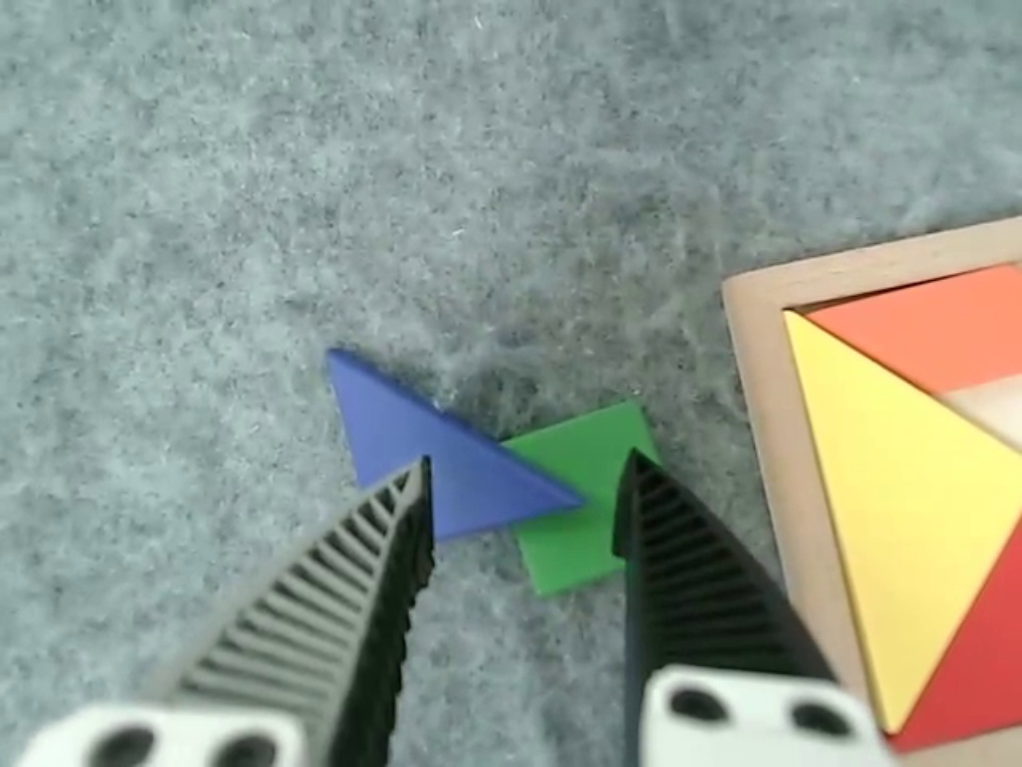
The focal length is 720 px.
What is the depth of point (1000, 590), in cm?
16.2
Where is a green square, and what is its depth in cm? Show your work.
Location: (590, 499)
Edge pixels: (563, 422), (612, 572)
Size in the image = sqrt((612 - 563)^2 + (572 - 422)^2) = 158 px
Physical size: about 3.5 cm
Depth = focal length * physical size / size in the image = 720 * 3.5 / 158 = 15.9 cm
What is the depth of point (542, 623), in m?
0.170
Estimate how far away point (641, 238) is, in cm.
17.6
